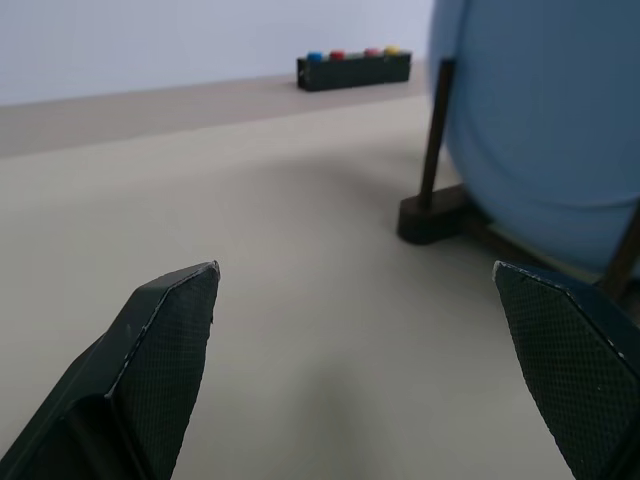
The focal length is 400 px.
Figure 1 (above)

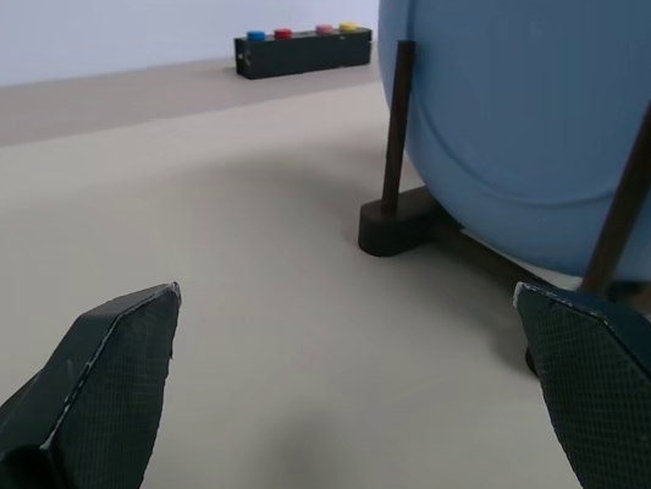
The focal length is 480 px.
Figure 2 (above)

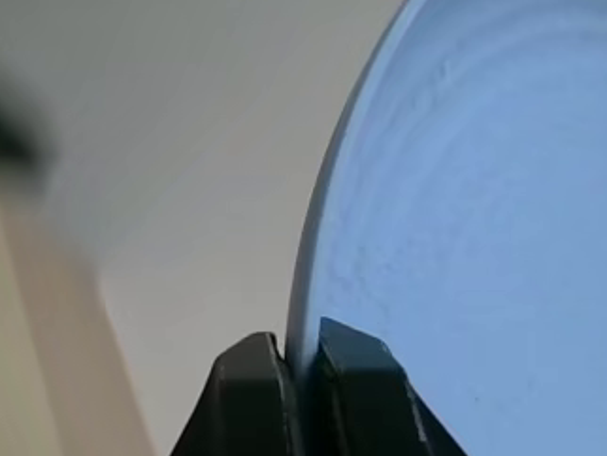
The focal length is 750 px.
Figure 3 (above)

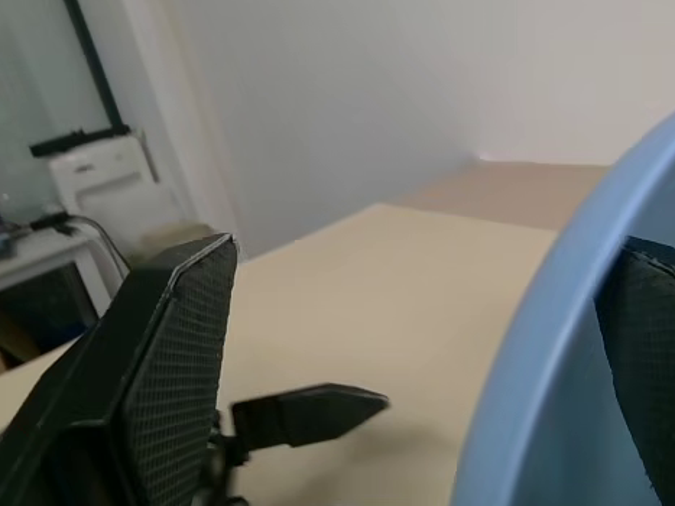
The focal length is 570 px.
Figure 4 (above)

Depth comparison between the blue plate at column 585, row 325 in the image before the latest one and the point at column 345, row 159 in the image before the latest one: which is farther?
The blue plate at column 585, row 325 in the image before the latest one is deeper.
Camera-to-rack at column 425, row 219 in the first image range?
Roughly 21.6 centimetres.
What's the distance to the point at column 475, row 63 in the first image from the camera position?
17.9 centimetres.
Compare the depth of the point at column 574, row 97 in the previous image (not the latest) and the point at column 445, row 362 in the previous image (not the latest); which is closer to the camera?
That's the point at column 445, row 362 in the previous image (not the latest).
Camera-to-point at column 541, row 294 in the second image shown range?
I'd estimate 9.5 centimetres.
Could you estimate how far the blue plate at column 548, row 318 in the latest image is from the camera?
Estimated at 7.9 centimetres.
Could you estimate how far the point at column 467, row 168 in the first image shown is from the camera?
Looks like 20.7 centimetres.
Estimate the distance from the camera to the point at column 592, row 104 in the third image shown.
15.3 centimetres from the camera.
